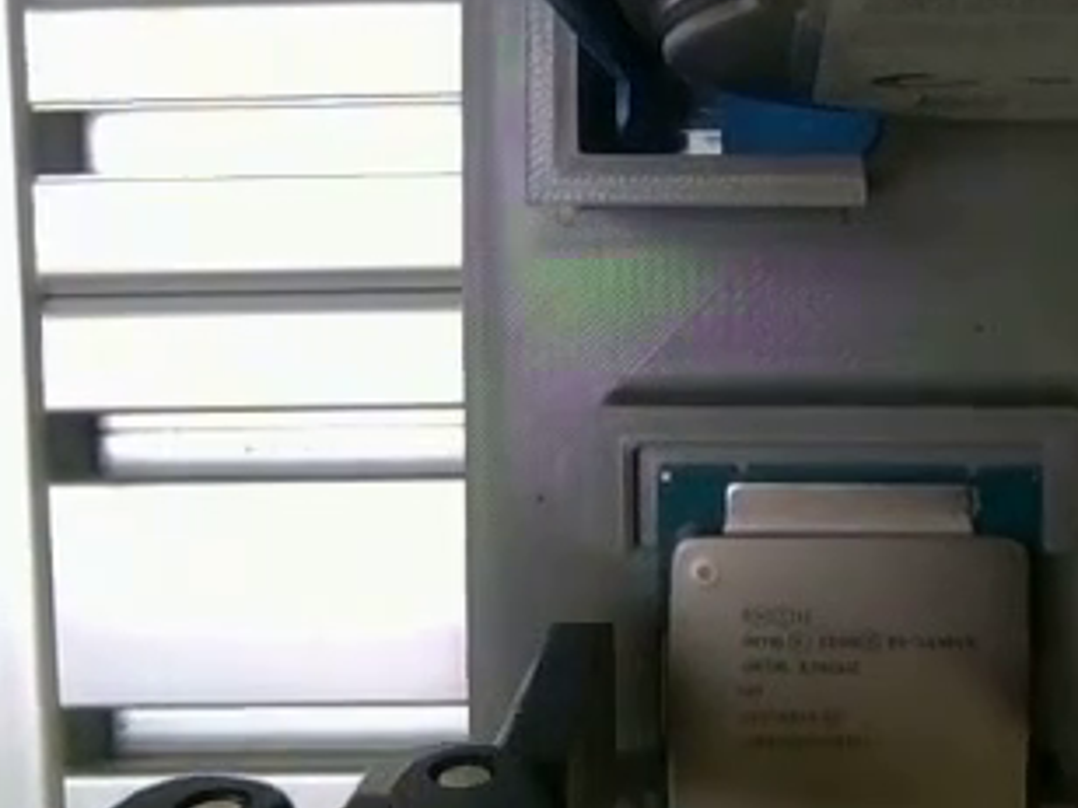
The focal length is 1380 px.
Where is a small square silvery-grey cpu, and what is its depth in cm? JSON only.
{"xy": [845, 676], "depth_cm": 15.9}
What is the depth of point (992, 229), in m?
0.169
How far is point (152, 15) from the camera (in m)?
0.179
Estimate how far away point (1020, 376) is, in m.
0.170
